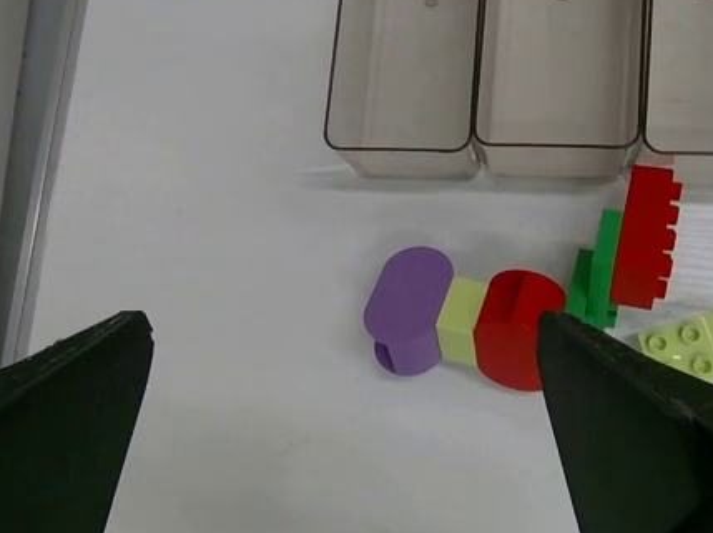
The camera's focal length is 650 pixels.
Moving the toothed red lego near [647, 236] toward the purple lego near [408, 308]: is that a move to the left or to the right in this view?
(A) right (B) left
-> (B) left
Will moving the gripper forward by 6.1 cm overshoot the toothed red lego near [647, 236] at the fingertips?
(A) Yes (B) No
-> (B) No
